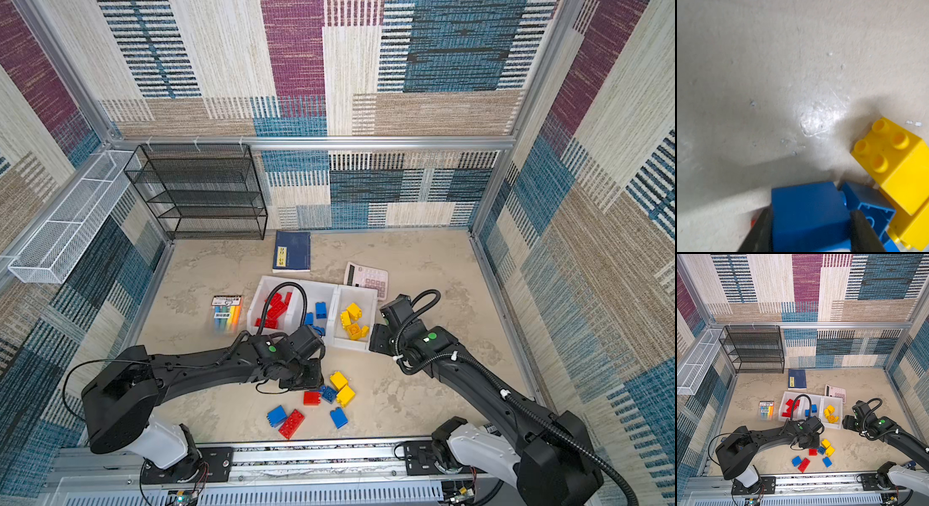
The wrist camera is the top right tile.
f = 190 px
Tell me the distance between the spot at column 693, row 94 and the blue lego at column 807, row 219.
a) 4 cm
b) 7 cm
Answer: b) 7 cm
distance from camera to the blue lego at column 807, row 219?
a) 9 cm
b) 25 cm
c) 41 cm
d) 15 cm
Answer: a) 9 cm
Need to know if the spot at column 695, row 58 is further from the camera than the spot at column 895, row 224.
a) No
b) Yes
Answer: a) No
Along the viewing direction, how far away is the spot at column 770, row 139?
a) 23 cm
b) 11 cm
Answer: b) 11 cm
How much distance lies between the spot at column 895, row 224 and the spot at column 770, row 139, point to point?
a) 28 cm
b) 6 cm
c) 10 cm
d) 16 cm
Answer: c) 10 cm
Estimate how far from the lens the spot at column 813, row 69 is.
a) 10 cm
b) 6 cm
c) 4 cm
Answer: a) 10 cm
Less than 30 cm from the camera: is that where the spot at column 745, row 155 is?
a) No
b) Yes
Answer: b) Yes
